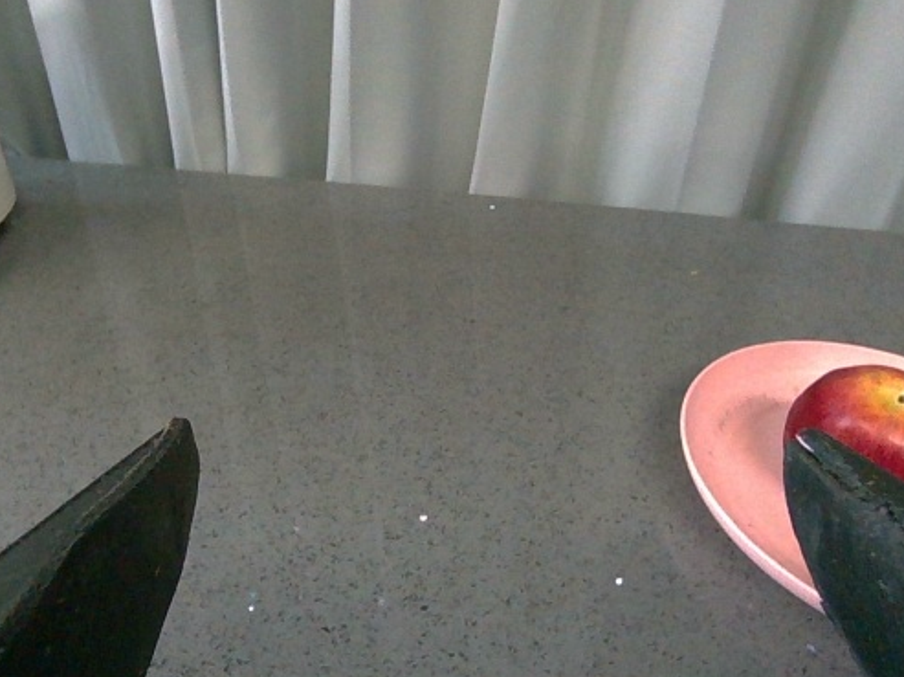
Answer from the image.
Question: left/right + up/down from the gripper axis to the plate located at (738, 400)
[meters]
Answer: right: 0.194 meters, then down: 0.217 meters

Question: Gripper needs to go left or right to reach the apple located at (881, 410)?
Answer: right

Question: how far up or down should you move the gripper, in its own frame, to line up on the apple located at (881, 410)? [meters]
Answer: down: 0.160 meters

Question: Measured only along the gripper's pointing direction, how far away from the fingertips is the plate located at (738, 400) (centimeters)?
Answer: around 28.7 centimeters

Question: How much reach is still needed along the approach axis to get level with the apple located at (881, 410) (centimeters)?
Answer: around 20.7 centimeters

